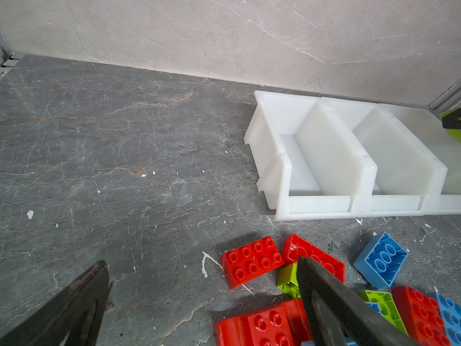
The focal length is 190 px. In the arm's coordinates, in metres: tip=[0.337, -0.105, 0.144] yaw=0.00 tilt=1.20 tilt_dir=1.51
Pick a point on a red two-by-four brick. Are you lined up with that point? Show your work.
Red two-by-four brick: at (252, 260)
Spot straight below the gripper: (182, 314)
Gap right in the image ≈ 0.072 m
Gap up in the image ≈ 0.044 m
Image right, in the arm's axes = (cos(yaw), sin(yaw)) = (cos(0.00), sin(0.00)) = (1.000, 0.000)
Image up, in the arm's axes = (-sin(yaw), cos(yaw)) = (0.000, 1.000)
Move = gap right × image right + gap up × image up = 0.072 × (1.000, 0.000) + 0.044 × (0.000, 1.000) = (0.072, 0.044) m
Goal = tip + move = (0.337, -0.105) + (0.072, 0.044) = (0.409, -0.061) m
Length of the move = √(0.072² + 0.044²) = 0.084 m
Lined up (within 0.02 m)? 0.084 ≥ 0.02, so no
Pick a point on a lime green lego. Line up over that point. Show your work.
Lime green lego: at (287, 282)
Spot straight below the gripper: (182, 314)
Gap right in the image ≈ 0.103 m
Gap up in the image ≈ 0.023 m
Image right, in the arm's axes = (cos(yaw), sin(yaw)) = (cos(0.00), sin(0.00)) = (1.000, 0.000)
Image up, in the arm's axes = (-sin(yaw), cos(yaw)) = (0.000, 1.000)
Move = gap right × image right + gap up × image up = 0.103 × (1.000, 0.000) + 0.023 × (0.000, 1.000) = (0.103, 0.023) m
Goal = tip + move = (0.337, -0.105) + (0.103, 0.023) = (0.440, -0.082) m
Length of the move = √(0.103² + 0.023²) = 0.106 m
Lined up already (within 0.02 m)? 0.106 ≥ 0.02, so no
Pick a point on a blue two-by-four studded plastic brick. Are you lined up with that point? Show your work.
Blue two-by-four studded plastic brick: at (379, 262)
Spot straight below the gripper: (182, 314)
Gap right in the image ≈ 0.237 m
Gap up in the image ≈ 0.048 m
Image right, in the arm's axes = (cos(yaw), sin(yaw)) = (cos(0.00), sin(0.00)) = (1.000, 0.000)
Image up, in the arm's axes = (-sin(yaw), cos(yaw)) = (0.000, 1.000)
Move = gap right × image right + gap up × image up = 0.237 × (1.000, 0.000) + 0.048 × (0.000, 1.000) = (0.237, 0.048) m
Goal = tip + move = (0.337, -0.105) + (0.237, 0.048) = (0.574, -0.057) m
Length of the move = √(0.237² + 0.048²) = 0.242 m
Lined up (within 0.02 m)? 0.242 ≥ 0.02, so no
